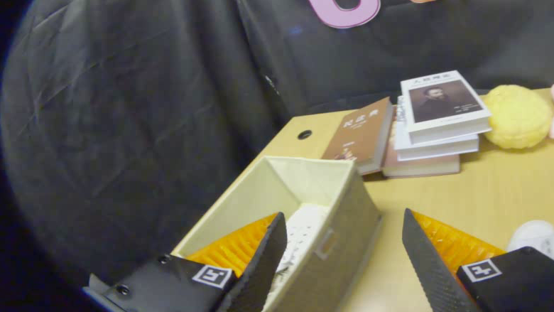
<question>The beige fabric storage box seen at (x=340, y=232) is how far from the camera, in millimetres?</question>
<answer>274 millimetres.</answer>
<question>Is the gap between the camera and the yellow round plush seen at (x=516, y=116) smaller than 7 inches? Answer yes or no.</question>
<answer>No.</answer>
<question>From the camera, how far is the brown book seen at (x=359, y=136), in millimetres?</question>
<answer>526 millimetres.</answer>
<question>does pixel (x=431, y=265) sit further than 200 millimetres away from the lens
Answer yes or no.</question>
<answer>No.</answer>
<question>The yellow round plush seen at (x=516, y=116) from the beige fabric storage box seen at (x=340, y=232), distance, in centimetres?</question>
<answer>40.4 centimetres.</answer>
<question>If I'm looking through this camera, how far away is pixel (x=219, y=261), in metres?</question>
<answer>0.101 metres.</answer>
